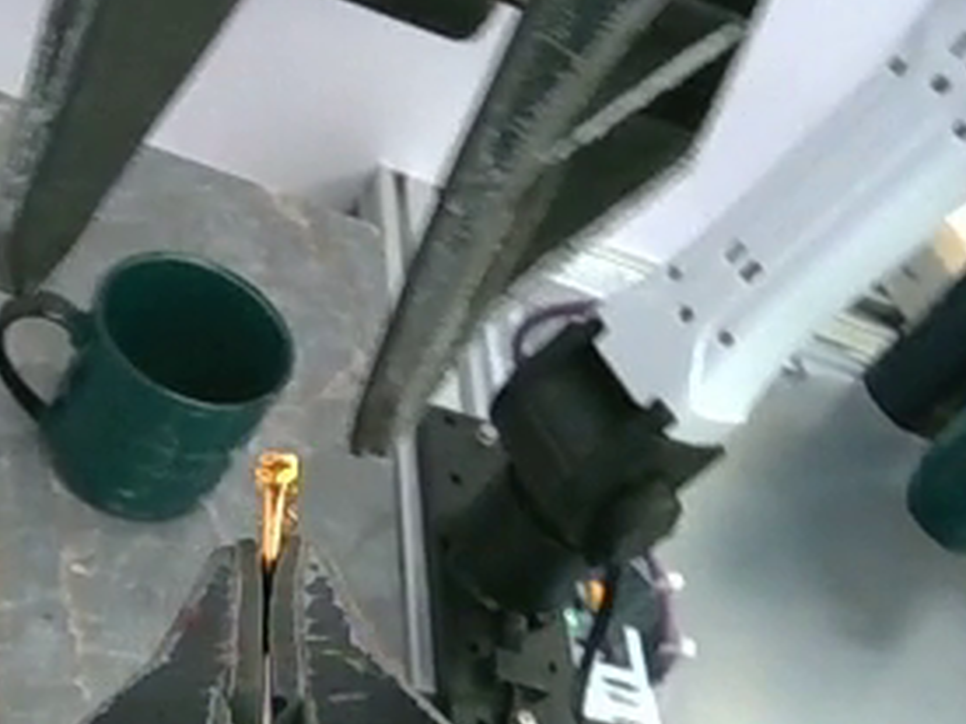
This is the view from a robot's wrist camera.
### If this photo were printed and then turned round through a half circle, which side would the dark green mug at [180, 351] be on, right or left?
right

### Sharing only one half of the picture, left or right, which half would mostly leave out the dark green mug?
right

